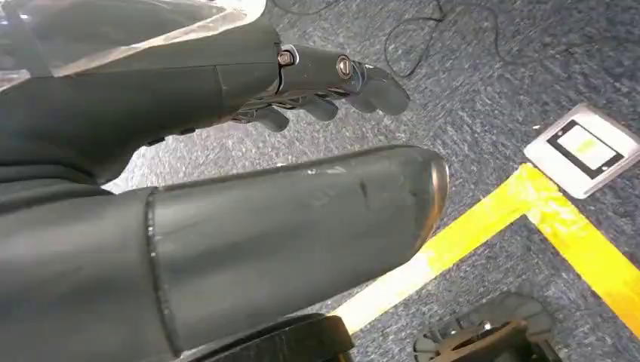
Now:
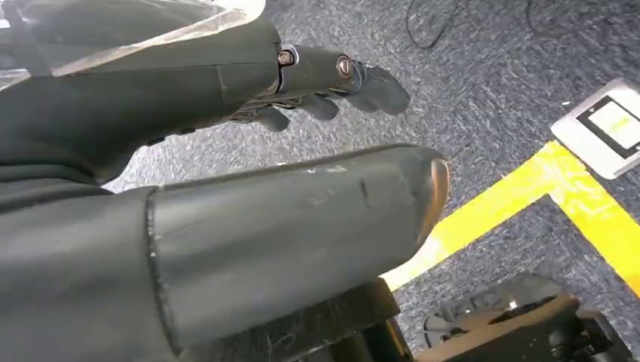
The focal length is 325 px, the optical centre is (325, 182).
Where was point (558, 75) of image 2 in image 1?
[527, 101]
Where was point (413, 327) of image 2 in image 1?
[403, 349]
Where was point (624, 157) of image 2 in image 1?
[592, 177]
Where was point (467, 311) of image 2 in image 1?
[452, 332]
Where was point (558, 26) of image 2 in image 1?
[524, 55]
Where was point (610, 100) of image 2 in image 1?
[575, 124]
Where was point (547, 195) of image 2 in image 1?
[524, 215]
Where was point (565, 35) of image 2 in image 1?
[531, 63]
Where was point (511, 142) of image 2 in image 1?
[487, 165]
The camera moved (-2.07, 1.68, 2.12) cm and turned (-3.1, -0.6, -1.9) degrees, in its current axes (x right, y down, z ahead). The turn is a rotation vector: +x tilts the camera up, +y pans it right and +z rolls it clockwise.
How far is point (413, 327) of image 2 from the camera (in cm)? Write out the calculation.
In image 1: (403, 349)
Lens distortion: small
With the camera's turn undone = (403, 349) rotated by (3.1, 0.6, 1.9) degrees = (399, 330)
Disparity in x = 399 - 413 = -14 px
Pixels from centre = 399 - 325 = 74 px
Depth = (focal length * move right - pixels from centre * move ahead) / disparity = (325 * (-2.07) - 74 * 2.12) / (-14) = (-672.75 - 156.88) / (-14) = -829.63 / (-14) = 59.3 cm
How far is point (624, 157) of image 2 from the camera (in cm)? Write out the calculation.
In image 1: (592, 177)
Lens distortion: small
With the camera's turn undone = (592, 177) rotated by (3.1, 0.6, 1.9) degrees = (598, 168)
Disparity in x = 598 - 624 = -26 px
Pixels from centre = 598 - 325 = 273 px
Depth = (focal length * move right - pixels from centre * move ahead) / disparity = (325 * (-2.07) - 273 * 2.12) / (-26) = (-672.75 - 578.76) / (-26) = -1251.51 / (-26) = 48.1 cm
